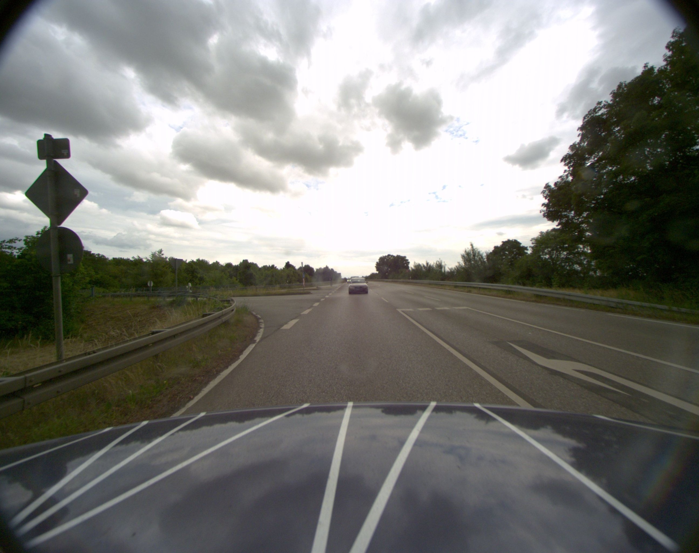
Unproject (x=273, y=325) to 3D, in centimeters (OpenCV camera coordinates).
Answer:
(-276, 164, 877)

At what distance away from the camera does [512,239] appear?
53.0m

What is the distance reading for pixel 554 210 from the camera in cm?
1312

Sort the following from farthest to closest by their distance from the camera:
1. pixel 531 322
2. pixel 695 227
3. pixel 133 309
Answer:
pixel 133 309 → pixel 695 227 → pixel 531 322

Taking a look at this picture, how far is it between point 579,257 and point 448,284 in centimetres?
2567

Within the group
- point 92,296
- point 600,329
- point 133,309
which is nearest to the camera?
point 600,329

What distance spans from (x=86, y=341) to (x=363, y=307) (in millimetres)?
12837

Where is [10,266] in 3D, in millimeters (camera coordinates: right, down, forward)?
(-17156, -621, 12371)

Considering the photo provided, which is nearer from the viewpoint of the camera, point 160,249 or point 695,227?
point 695,227

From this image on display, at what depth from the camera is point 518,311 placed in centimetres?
1010

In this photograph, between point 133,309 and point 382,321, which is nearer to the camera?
point 382,321

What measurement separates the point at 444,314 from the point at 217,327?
8.05 m

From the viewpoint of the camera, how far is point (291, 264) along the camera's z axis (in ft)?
252

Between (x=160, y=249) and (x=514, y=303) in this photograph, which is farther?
(x=160, y=249)

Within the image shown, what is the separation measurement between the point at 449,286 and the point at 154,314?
1039 inches

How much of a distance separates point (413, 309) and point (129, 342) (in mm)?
12134

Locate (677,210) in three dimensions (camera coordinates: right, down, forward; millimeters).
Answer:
(11723, -2467, 8801)

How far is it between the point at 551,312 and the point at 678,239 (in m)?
6.98

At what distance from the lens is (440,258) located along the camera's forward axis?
33419mm

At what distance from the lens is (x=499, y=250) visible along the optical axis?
52.4 m

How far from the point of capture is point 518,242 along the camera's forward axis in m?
51.6

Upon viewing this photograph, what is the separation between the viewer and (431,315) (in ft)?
32.4

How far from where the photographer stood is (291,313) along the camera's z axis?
11353 millimetres
